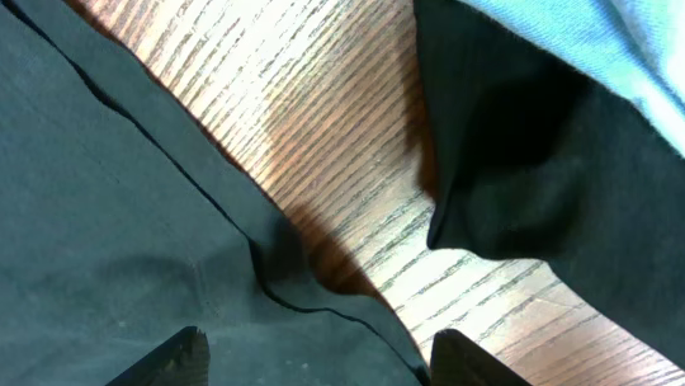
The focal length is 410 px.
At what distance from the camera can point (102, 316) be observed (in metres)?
0.16

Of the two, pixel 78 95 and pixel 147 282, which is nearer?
pixel 78 95

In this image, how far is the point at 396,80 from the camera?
0.388ft

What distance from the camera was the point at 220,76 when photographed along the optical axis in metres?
0.12

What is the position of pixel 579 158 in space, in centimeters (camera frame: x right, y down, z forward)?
(5.5, -0.8, 9.9)

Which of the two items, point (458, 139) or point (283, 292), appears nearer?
point (458, 139)

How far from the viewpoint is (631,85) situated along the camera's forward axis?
99 millimetres

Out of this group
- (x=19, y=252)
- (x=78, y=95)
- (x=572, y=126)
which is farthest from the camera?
(x=19, y=252)

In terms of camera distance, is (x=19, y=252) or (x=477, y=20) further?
(x=19, y=252)

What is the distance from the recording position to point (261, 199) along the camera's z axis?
13.6cm

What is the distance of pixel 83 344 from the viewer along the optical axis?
0.17m

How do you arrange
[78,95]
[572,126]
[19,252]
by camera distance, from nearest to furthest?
[572,126] < [78,95] < [19,252]

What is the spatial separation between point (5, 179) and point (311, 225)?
10.9cm

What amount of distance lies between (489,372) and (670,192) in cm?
8.3

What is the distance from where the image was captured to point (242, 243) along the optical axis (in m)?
0.14

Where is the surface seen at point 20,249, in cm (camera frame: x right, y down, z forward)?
(-12.3, 2.2, 14.9)

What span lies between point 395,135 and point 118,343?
0.14 m

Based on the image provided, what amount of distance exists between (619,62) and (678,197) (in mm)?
46

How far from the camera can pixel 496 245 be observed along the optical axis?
115 mm

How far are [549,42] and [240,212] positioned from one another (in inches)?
3.95

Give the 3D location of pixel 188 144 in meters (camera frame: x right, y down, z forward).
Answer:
(-0.049, -0.016, 0.129)

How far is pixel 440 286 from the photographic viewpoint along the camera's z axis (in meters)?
0.15

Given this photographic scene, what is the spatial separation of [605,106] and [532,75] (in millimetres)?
18
